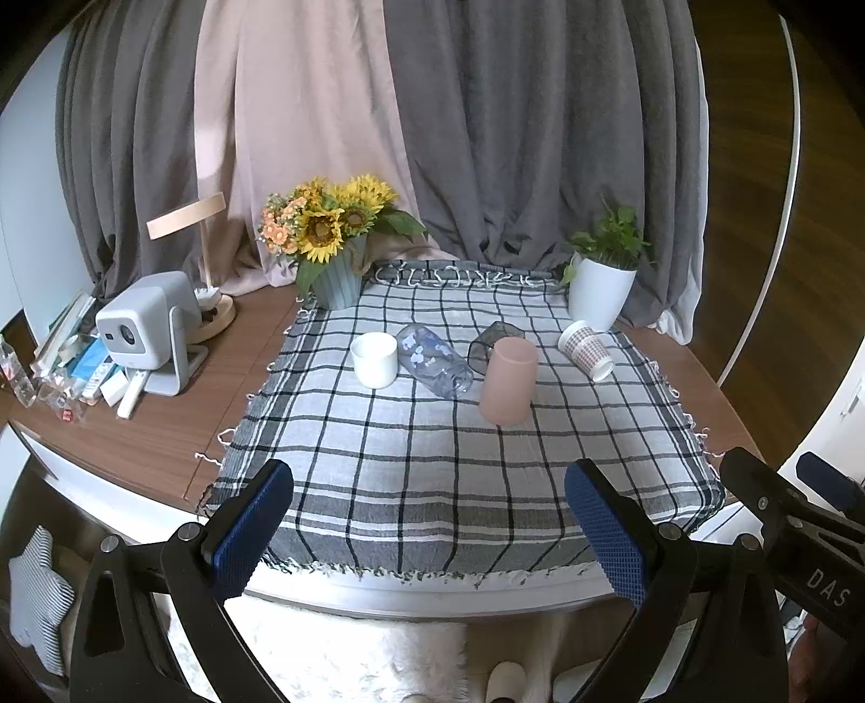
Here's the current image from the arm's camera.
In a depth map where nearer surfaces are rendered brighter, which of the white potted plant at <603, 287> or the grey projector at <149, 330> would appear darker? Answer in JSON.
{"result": "the white potted plant"}
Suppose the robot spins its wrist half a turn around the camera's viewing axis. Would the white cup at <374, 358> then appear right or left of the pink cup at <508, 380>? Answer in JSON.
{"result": "right"}
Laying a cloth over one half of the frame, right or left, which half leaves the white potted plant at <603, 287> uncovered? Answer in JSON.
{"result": "left"}
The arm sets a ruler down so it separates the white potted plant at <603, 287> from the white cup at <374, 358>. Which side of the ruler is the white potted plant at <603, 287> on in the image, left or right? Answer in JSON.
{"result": "right"}
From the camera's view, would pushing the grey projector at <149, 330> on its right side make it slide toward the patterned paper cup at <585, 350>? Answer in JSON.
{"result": "no"}
